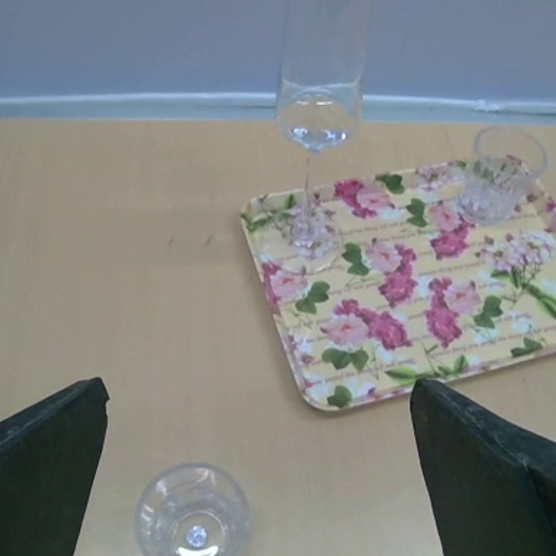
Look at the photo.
the floral tray seen at [430, 295] left-right offset from the jaws (cm) = 14 right
the floral tray seen at [430, 295] approach depth from the fingertips (cm) = 24
